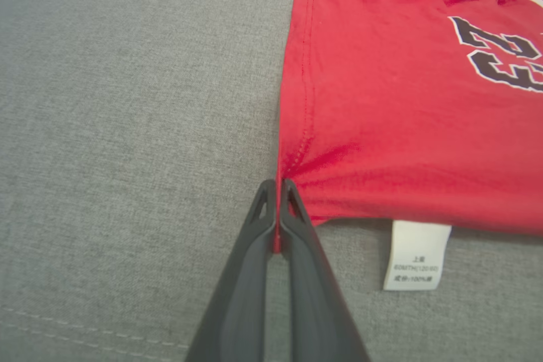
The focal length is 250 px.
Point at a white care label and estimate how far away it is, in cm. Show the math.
Location: (416, 254)
Edge pixels: (412, 291), (422, 222)
Size in pixels = √((422 − 412)² + (291 − 222)²) = 70 px
Actual size ≈ 3.1 cm
Depth = focal length × actual size ÷ size in pixels = 250 × 3.1 ÷ 70 = 11.1 cm
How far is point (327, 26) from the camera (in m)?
0.192
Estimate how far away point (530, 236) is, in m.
0.121
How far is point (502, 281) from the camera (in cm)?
11.1
